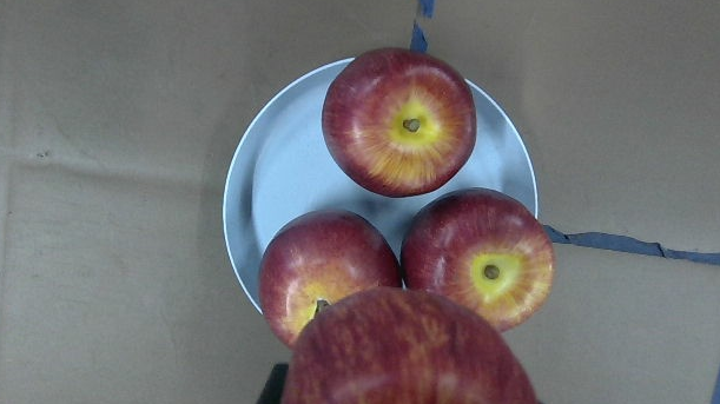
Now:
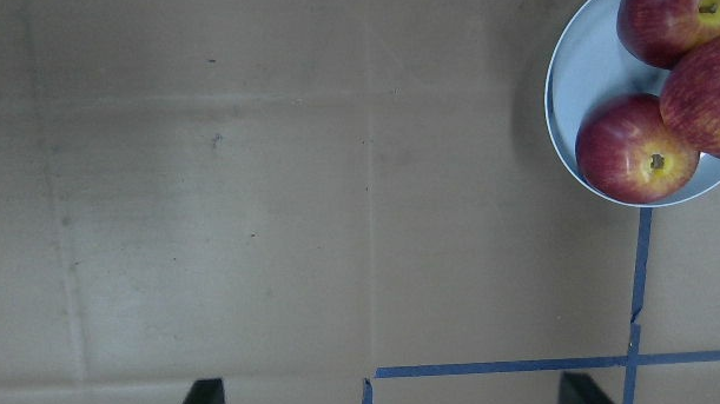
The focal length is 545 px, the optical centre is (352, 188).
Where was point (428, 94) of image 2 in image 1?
[90, 166]
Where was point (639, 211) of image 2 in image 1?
hidden
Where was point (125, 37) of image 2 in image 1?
out of view
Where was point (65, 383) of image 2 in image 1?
out of view
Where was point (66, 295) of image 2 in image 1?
out of view
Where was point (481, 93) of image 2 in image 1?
[161, 177]
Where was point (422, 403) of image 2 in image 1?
out of view
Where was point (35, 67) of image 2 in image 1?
out of view
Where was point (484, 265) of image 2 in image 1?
[148, 397]
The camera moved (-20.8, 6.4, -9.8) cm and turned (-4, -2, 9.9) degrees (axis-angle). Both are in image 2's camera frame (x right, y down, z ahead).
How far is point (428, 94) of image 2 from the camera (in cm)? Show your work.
Same point in image 1: (90, 166)
Lens distortion: small
Corrected for the turn = (90, 166) rotated by (4, 2, -9.9) degrees = (109, 172)
Parallax in x = 109 - 428 = -319 px
Pixels from centre = 109 - 352 = -243 px
Depth = (focal length * move right - pixels from centre * move ahead) / parallax = (545 * (-20.8) - (-243) * (-9.8)) / (-319) = (-11336 - 2381.4) / (-319) = -13717.4 / (-319) = 43.0 cm
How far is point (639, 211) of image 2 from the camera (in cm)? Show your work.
Same point in image 1: hidden, so can't triangulate
Estimated depth ≈ 45.8 cm
